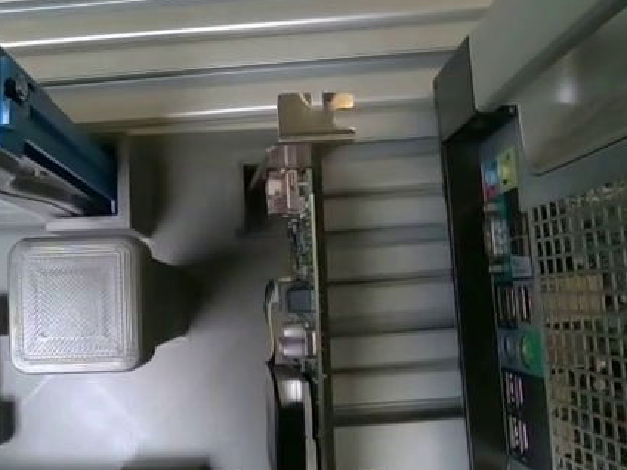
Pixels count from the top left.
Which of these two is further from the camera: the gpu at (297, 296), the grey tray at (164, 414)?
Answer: grey tray
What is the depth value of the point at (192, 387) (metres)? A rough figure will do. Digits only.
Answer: 0.25
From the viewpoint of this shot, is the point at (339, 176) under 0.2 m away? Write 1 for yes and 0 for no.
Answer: 0
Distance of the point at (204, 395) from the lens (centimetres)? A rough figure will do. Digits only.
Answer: 25
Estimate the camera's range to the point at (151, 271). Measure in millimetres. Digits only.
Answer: 130
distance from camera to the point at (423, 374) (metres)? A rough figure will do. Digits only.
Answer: 0.26
